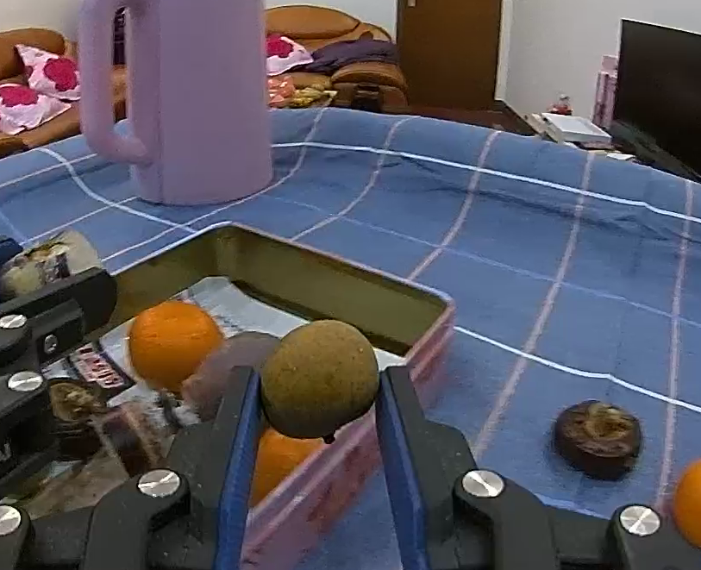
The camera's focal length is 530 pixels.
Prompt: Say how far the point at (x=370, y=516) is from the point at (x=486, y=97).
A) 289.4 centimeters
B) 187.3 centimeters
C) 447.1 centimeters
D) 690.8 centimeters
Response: C

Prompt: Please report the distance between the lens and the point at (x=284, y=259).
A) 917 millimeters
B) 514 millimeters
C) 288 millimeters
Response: C

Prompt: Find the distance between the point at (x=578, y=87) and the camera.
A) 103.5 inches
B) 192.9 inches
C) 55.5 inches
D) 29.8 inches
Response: A

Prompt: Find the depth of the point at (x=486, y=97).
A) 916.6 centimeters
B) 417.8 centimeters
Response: B

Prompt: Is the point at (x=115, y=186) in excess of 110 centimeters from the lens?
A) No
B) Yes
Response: A

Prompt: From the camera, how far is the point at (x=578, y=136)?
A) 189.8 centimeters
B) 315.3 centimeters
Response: A

